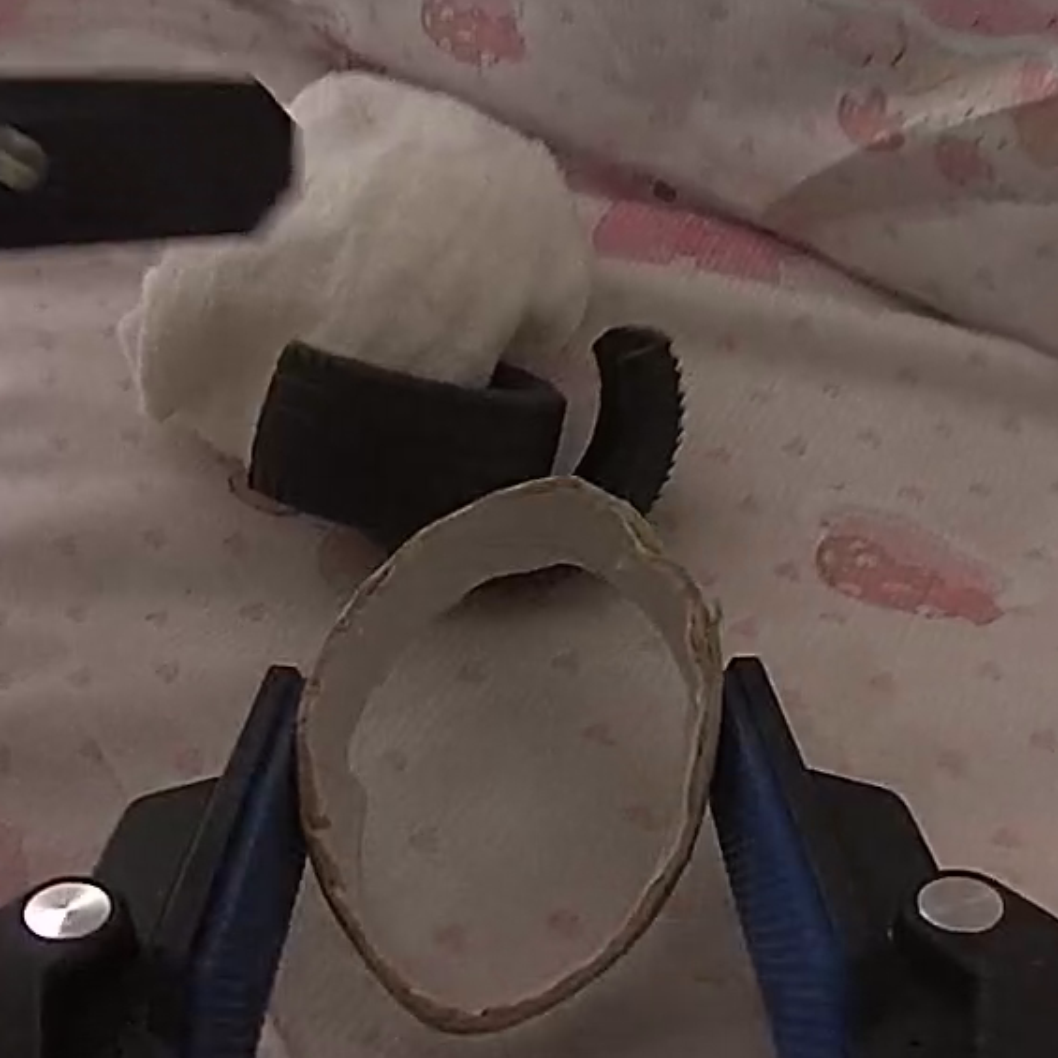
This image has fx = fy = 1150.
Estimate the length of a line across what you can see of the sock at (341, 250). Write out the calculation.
Actual size ≈ 7.0 cm
Edge pixels: (137, 319), (563, 176)
Apparent size = √((563 − 137)² + (319 − 176)²) = 449 px
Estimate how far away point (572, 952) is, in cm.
12.0
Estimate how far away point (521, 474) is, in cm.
15.3
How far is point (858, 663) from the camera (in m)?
0.146
